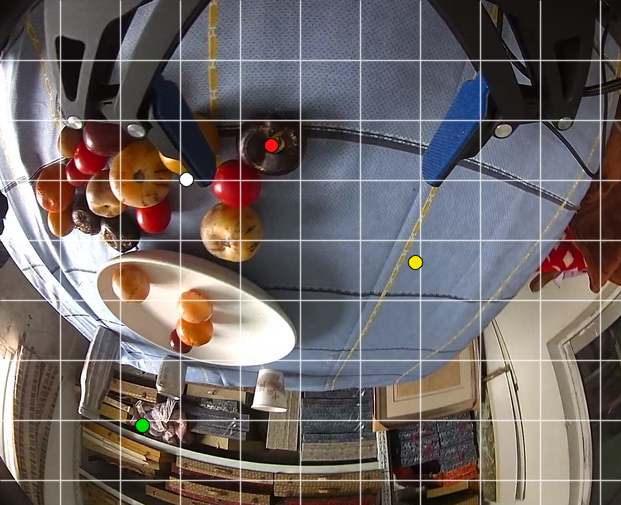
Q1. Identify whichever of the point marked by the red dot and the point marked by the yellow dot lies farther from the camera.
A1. the point marked by the yellow dot

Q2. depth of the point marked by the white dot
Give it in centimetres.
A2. around 16.7 centimeters

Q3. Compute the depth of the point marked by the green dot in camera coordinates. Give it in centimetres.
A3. around 95.5 centimeters

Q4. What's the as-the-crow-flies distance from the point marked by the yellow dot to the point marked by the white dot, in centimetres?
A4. around 21.2 centimeters

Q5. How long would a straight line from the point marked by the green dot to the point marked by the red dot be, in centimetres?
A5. around 163.9 centimeters

